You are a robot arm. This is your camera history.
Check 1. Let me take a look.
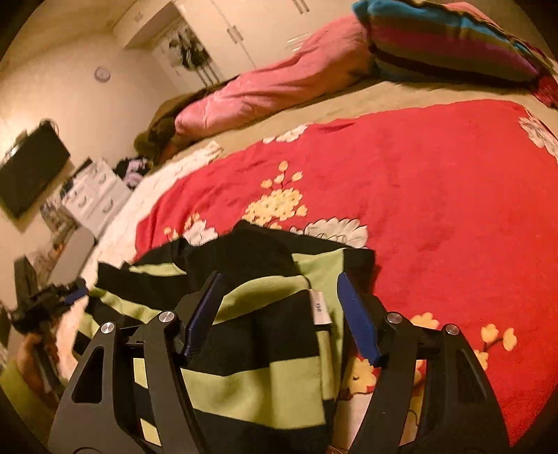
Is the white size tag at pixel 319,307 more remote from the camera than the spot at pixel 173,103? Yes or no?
No.
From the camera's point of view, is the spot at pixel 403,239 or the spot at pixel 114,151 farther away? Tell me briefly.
Probably the spot at pixel 114,151.
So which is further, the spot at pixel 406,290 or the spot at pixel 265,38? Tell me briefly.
The spot at pixel 265,38 lies farther out.
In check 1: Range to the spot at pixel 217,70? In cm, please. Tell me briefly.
I'd estimate 251 cm.
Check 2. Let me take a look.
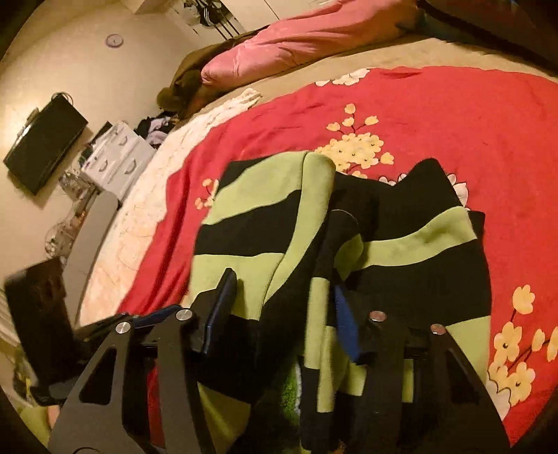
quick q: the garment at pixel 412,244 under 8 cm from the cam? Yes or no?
No.
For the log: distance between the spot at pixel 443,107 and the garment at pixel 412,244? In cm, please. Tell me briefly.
Roughly 20 cm.
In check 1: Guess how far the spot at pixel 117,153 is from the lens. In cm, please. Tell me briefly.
Around 172 cm.
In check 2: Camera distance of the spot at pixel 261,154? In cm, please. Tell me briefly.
The spot at pixel 261,154 sits about 31 cm away.
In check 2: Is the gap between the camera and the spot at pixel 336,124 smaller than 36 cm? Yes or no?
Yes.
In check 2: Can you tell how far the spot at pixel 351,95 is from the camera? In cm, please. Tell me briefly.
The depth is 27 cm.
